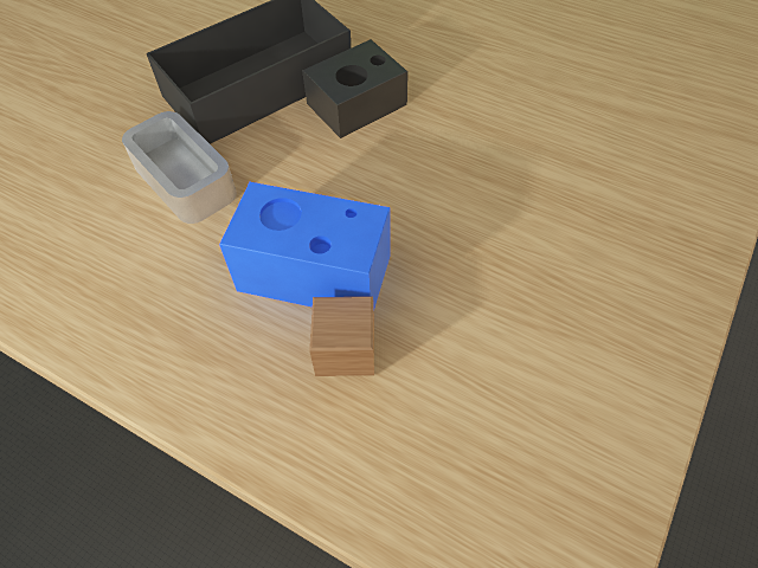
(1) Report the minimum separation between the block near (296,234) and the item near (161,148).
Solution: 4.0 centimeters
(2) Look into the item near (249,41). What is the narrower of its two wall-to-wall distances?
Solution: 7.5 centimeters
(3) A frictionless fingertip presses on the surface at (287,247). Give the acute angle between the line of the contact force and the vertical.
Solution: 0 degrees
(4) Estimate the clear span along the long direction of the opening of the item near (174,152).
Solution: 7.6 centimeters
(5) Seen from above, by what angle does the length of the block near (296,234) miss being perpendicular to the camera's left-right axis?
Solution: 75 degrees
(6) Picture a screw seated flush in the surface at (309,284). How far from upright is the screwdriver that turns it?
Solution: 90 degrees
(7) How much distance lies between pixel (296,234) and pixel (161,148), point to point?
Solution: 18.5 centimeters
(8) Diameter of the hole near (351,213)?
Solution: 0.8 centimeters
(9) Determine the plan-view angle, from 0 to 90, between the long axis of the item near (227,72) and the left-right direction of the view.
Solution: 37 degrees
